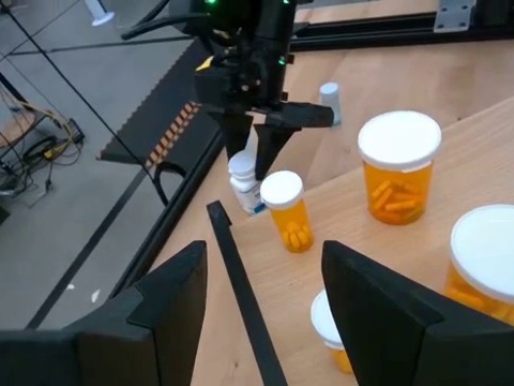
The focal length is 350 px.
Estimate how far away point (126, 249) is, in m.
1.716
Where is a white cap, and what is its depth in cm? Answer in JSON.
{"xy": [513, 248], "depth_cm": 14.2}
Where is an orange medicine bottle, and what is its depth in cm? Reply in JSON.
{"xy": [399, 135], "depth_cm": 20.0}
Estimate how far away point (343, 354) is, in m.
0.176
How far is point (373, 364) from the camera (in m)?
0.076
